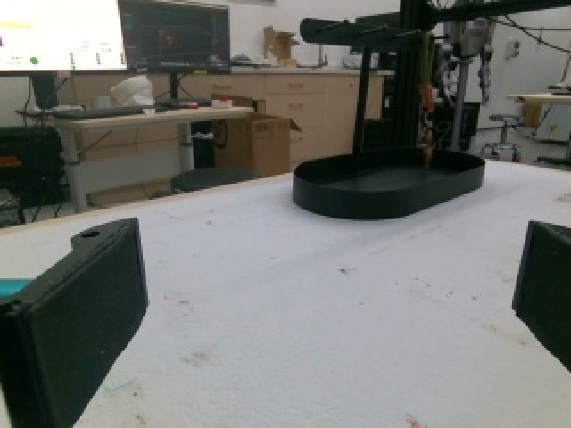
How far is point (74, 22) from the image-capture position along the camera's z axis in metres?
1.520

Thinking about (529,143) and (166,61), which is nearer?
(166,61)

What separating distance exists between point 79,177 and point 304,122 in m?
1.861

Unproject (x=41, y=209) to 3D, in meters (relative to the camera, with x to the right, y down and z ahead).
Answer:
(-1.402, -0.026, 2.239)

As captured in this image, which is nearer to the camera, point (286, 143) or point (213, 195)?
point (213, 195)

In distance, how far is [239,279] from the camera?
27.6 centimetres

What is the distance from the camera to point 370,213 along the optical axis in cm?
38.4

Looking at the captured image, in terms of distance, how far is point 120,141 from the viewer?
2059mm

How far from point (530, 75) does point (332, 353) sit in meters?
4.854

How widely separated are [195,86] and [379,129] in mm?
1503

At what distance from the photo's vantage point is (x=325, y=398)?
0.171 m

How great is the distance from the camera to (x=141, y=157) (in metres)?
1.967

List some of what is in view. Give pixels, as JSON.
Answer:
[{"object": "tray", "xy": [386, 191]}]

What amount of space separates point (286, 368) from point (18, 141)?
8.225 feet

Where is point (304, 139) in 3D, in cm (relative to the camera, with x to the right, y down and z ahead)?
(15.5, -60.6, 317.2)

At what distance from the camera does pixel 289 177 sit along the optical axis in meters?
0.548

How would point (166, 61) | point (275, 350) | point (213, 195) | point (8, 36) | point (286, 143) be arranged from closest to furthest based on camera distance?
point (275, 350), point (213, 195), point (8, 36), point (166, 61), point (286, 143)

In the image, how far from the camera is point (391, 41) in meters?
0.496
